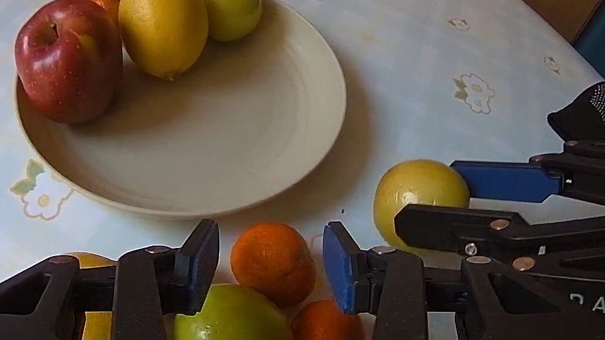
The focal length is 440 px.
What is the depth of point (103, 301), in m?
0.09
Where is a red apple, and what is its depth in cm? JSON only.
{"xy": [66, 48], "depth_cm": 19.9}
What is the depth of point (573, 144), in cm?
19.0
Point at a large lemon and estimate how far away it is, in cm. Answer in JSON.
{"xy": [161, 12], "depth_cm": 23.9}
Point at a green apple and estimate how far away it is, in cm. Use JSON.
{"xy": [233, 1], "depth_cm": 27.6}
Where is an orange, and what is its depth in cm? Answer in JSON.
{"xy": [271, 261], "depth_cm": 17.5}
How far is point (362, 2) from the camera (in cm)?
38.4
